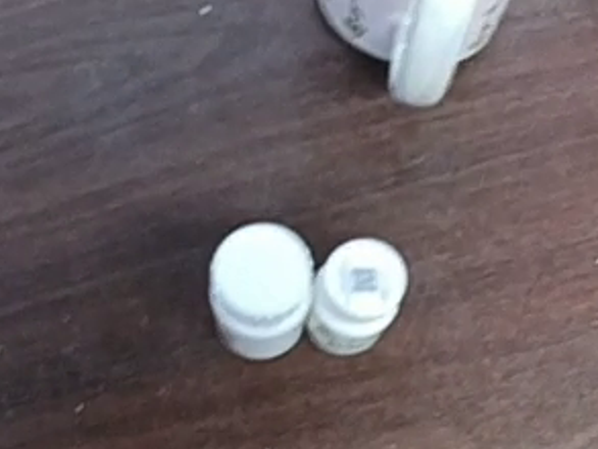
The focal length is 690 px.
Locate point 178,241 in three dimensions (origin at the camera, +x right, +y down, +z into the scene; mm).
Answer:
(-47, 7, 266)

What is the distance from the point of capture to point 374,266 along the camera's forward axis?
215mm

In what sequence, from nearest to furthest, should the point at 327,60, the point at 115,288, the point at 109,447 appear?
the point at 109,447 → the point at 115,288 → the point at 327,60

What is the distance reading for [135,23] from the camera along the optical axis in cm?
30.6

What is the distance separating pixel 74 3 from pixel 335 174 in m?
0.153

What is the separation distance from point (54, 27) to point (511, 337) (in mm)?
246

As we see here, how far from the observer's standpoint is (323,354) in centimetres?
25.4

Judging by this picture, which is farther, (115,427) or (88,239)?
(88,239)

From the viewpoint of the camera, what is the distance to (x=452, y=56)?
0.222m

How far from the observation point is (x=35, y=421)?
0.236 meters

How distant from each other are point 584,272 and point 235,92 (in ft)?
0.552

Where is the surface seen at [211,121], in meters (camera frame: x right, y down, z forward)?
(-0.037, -0.044, 0.288)

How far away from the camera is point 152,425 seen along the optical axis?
239 mm

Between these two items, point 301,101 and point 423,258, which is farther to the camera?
point 301,101

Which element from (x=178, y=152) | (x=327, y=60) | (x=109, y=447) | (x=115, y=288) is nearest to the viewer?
(x=109, y=447)

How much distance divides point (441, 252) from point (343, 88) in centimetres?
8.5

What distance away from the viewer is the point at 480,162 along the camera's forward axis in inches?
11.38

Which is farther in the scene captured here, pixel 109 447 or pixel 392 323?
pixel 392 323

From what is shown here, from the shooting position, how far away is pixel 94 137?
28.2 cm

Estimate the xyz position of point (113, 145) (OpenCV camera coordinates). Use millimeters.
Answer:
(-78, -33, 281)

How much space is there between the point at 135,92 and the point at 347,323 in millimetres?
144

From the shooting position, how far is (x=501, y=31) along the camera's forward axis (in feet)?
1.043

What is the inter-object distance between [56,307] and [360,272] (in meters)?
0.121
